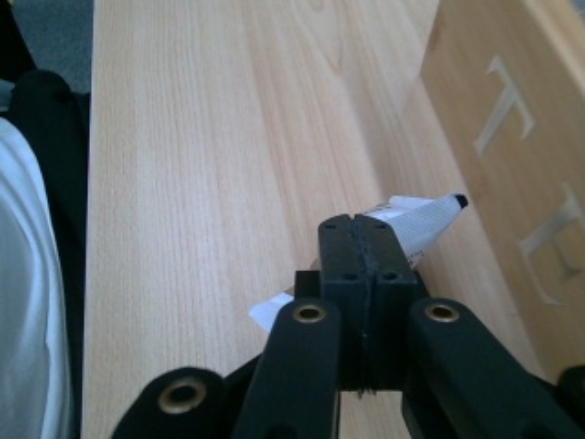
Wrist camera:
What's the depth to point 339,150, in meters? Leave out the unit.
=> 0.182
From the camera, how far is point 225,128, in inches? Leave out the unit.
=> 7.6
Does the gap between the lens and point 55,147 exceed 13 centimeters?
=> yes
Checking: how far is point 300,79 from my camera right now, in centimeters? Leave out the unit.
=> 20.2
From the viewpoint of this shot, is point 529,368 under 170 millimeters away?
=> yes
